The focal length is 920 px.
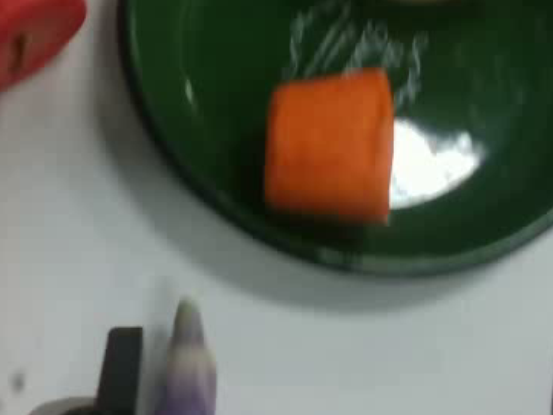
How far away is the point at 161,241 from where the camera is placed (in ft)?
1.276

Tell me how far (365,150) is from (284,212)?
5.4cm

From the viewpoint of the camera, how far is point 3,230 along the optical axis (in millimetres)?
381

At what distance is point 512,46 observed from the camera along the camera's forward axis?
0.430 m

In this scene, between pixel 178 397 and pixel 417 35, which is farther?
pixel 417 35

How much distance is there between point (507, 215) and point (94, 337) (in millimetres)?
180

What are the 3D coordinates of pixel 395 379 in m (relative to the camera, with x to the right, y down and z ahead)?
(0.048, 0.070, 0.388)

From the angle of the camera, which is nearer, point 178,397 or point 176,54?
point 178,397

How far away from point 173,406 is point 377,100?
0.137 metres

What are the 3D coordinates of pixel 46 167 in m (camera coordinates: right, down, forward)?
(-0.098, -0.017, 0.390)

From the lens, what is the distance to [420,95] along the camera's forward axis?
418mm

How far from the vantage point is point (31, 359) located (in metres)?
0.369

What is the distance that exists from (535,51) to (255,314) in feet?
0.573

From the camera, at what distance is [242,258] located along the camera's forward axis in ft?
1.286

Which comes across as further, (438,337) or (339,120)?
(438,337)

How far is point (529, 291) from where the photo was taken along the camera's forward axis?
406 mm

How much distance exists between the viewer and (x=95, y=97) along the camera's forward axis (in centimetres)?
40.1

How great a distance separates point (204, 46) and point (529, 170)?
15.1cm

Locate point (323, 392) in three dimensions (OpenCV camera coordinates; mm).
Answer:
(19, 76, 383)

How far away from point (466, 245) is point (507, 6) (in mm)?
118

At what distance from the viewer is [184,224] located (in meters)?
0.392
